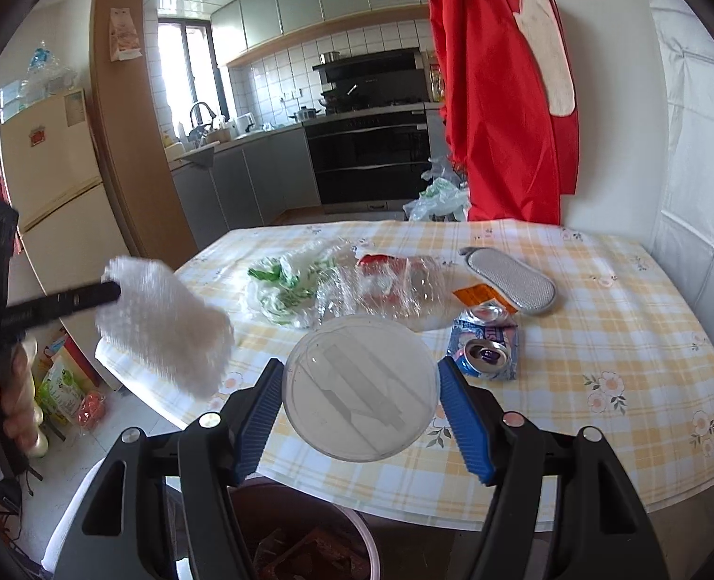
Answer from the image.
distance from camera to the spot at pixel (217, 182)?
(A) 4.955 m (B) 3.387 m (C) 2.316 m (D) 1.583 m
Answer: D
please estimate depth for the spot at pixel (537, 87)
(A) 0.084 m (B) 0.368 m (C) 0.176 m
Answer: B
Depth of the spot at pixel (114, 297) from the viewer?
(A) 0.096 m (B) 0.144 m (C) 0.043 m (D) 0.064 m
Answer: B
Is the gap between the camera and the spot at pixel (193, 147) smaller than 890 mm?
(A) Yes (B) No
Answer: B
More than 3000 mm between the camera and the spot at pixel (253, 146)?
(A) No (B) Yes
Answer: A
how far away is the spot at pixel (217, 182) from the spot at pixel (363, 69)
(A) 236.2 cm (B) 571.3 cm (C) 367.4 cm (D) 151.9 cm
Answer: D
